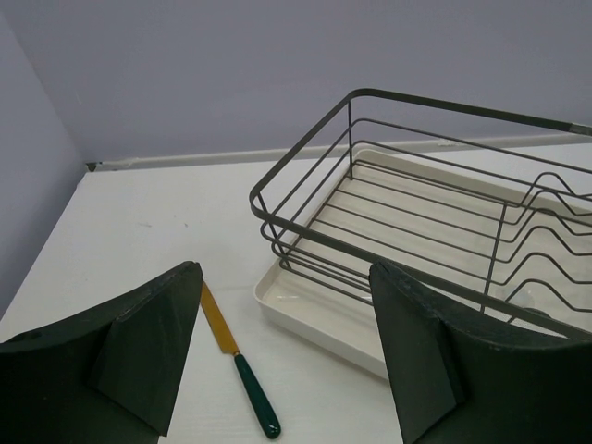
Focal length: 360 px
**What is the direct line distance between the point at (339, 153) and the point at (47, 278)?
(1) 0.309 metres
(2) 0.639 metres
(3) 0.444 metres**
3

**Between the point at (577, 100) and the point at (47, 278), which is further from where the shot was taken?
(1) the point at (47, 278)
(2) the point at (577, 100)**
2

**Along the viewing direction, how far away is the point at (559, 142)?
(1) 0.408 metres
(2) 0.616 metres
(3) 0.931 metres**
2

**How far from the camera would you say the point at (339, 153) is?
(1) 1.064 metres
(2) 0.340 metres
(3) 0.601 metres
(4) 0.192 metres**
3

